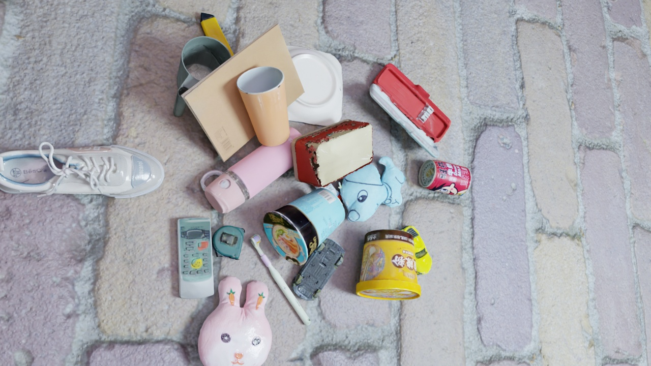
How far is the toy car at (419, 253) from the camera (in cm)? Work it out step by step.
Opposite edges: (409, 225), (426, 273)
Real size ≈ 10.5 cm
Apparent size = √((426 − 409)² + (273 − 225)²) = 51 px
Focal length ≈ 470 px
Distance from the camera = focal length × real size ÷ apparent size = 470 × 10.5 ÷ 51 = 96.8 cm
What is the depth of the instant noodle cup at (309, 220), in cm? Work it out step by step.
Opposite edges: (271, 244), (344, 209)
Real size ≈ 14.7 cm
Apparent size = √((344 − 271)² + (244 − 209)²) = 81 px
Distance from the camera = focal length × real size ÷ apparent size = 470 × 14.7 ÷ 81 = 85.3 cm
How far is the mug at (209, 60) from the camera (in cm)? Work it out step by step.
Opposite edges: (227, 48), (173, 113)
Real size ≈ 14.5 cm
Apparent size = √((227 − 173)² + (113 − 48)²) = 85 px
Distance from the camera = focal length × real size ÷ apparent size = 470 × 14.5 ÷ 85 = 80.2 cm
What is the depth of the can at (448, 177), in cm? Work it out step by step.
Opposite edges: (418, 171), (470, 184)
Real size ≈ 11.4 cm
Apparent size = √((470 − 418)² + (184 − 171)²) = 54 px
Distance from the camera = focal length × real size ÷ apparent size = 470 × 11.4 ÷ 54 = 99.2 cm
